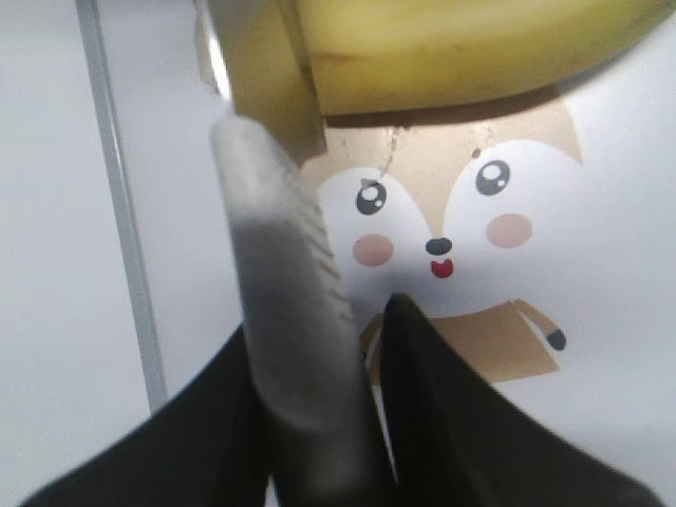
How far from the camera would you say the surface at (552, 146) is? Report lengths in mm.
It's about 158mm away.

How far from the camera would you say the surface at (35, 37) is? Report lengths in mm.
It's about 192mm away.

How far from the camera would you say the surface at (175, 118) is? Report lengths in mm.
It's about 183mm away.

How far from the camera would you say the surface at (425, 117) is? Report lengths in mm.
It's about 165mm away.

